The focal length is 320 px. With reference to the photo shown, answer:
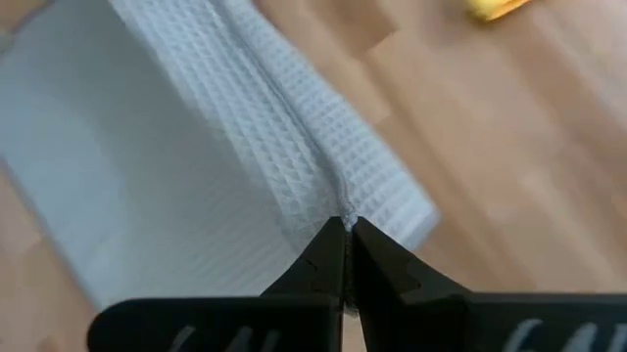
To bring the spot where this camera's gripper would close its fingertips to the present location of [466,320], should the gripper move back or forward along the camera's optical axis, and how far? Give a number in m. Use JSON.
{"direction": "back", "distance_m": 0.073}

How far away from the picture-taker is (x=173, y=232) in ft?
0.781

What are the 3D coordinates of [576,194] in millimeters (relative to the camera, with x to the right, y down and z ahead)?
(172, 11, 210)

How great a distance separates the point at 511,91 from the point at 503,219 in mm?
90

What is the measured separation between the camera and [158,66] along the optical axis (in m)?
0.254

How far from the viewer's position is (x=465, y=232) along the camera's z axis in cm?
21.5

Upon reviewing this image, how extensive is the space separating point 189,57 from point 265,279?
0.499 feet

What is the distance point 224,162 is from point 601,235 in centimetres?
26.2

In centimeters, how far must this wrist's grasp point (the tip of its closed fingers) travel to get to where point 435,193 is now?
13.1

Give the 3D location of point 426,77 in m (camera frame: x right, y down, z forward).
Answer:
(0.078, -0.072, 0.229)

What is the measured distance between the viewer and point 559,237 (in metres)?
0.208

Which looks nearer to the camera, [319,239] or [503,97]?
[319,239]

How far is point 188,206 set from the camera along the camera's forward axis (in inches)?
9.40

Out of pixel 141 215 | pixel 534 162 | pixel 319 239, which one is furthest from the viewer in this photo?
pixel 141 215

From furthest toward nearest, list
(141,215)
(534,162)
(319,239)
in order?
(141,215) → (534,162) → (319,239)

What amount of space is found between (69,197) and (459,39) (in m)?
0.324

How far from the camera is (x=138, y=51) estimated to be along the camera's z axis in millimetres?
258

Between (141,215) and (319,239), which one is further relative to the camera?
(141,215)

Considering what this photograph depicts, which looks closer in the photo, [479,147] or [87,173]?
[479,147]

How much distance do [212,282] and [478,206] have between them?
0.196m

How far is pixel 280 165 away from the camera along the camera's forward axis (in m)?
0.154

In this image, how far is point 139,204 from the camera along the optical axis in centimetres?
24.3

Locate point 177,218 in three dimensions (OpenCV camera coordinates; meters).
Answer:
(-0.106, 0.031, 0.239)

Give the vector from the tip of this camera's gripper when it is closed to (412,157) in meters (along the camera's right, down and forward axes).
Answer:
(0.056, -0.032, 0.115)

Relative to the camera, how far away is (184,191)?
0.240 meters

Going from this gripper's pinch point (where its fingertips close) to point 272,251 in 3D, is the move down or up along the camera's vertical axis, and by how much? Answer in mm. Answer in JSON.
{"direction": "down", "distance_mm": 35}

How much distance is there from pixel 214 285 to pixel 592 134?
0.929 feet
